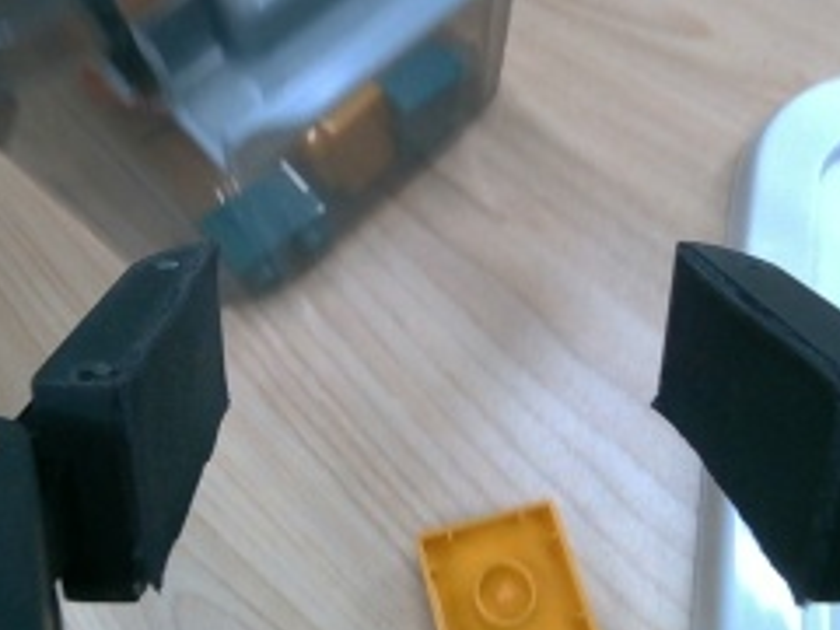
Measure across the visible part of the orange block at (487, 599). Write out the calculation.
Physical size ≈ 3.1 cm
Edges: (437, 612), (576, 577)
Size in the image = √((576 − 437)² + (612 − 577)²) = 143 px
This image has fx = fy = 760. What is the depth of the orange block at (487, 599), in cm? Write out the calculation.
Distance from the camera = focal length × physical size / size in the image = 760 × 3.1 / 143 = 16.5 cm
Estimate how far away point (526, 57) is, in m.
0.245
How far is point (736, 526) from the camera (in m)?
0.162
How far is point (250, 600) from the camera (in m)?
0.178
